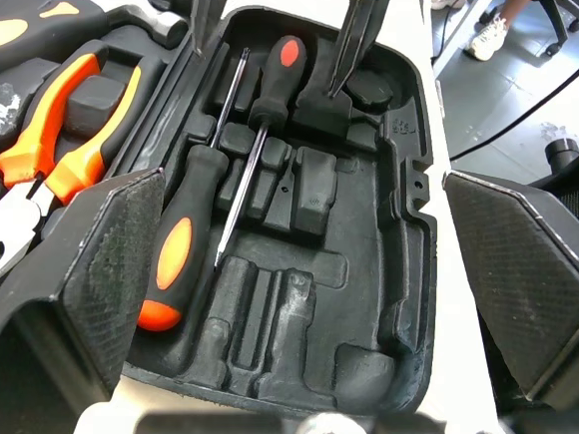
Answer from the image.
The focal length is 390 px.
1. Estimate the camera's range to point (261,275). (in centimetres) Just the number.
18.9
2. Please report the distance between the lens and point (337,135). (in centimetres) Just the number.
24.1
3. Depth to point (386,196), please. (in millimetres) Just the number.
226
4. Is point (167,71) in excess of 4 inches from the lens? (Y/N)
Y.
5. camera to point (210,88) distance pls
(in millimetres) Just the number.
227
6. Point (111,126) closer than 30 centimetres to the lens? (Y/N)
Y.
